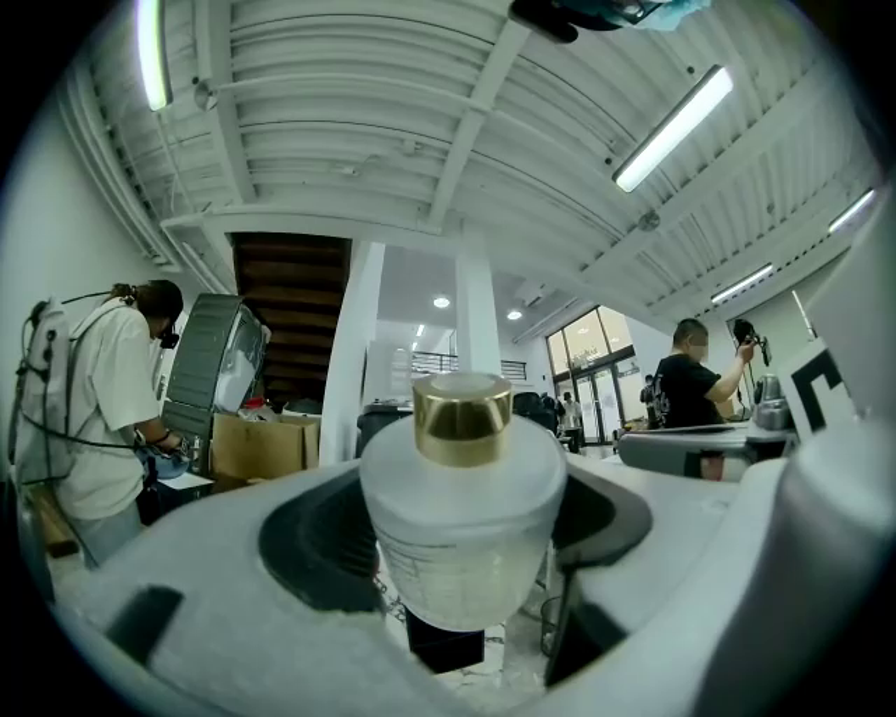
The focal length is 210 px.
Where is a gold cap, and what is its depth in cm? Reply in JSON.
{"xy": [461, 416], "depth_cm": 6.6}
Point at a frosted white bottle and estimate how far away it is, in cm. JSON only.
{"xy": [461, 527], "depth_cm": 5.5}
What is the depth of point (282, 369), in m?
2.385
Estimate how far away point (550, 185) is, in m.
1.343
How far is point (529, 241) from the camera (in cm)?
192.1
